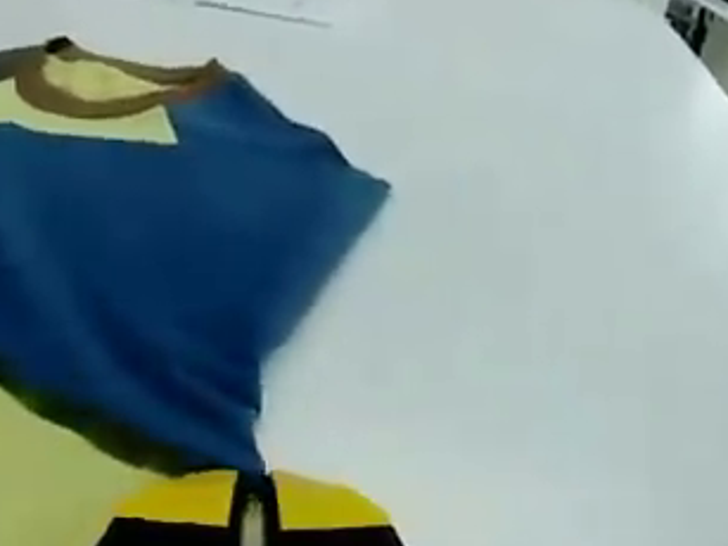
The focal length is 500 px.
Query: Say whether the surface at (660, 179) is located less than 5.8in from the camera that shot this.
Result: No
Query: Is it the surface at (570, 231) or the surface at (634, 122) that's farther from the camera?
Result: The surface at (634, 122)
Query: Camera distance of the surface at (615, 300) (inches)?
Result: 7.8in
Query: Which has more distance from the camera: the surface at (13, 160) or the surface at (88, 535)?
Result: The surface at (13, 160)
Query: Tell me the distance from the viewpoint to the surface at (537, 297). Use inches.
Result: 7.5in
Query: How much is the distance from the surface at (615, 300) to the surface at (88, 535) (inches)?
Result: 8.1in
